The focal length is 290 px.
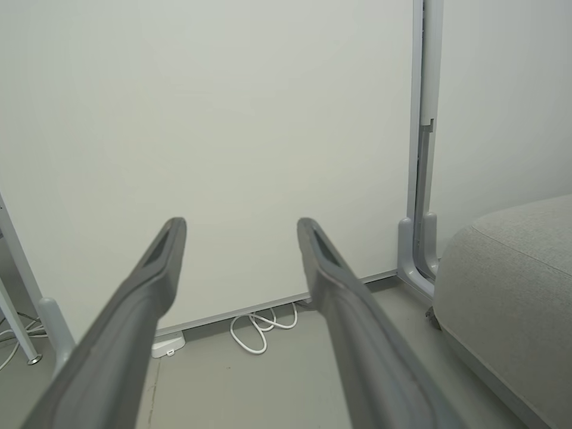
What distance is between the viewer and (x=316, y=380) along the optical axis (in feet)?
2.25

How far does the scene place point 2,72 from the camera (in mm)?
468

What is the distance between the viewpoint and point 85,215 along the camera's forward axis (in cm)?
60.2

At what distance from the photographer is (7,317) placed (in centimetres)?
71.3

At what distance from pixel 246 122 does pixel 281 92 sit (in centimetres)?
10.1

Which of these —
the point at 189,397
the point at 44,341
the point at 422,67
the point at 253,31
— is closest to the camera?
the point at 253,31

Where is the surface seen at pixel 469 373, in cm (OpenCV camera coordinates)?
(39.8, 34.7, 67.7)

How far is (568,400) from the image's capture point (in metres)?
0.41

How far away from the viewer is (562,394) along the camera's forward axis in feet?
1.39

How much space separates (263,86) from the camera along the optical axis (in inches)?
24.70

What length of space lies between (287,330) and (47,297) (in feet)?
2.03

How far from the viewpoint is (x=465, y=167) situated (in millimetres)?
868

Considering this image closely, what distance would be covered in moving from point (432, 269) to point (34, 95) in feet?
3.59

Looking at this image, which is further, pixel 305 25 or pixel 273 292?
pixel 273 292

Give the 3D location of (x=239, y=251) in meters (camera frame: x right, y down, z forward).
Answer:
(-0.120, 0.096, 0.746)

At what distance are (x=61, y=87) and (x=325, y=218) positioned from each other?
2.177ft

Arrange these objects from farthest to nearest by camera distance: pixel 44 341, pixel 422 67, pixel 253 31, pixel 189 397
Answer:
pixel 44 341 → pixel 422 67 → pixel 189 397 → pixel 253 31

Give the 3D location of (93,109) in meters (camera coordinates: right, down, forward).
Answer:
(-0.388, -0.214, 0.539)

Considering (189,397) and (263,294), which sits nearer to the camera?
(189,397)

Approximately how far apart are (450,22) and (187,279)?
2.925 feet

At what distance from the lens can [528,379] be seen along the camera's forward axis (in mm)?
471

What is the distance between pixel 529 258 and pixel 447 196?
1.435ft

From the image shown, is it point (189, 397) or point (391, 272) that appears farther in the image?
point (391, 272)
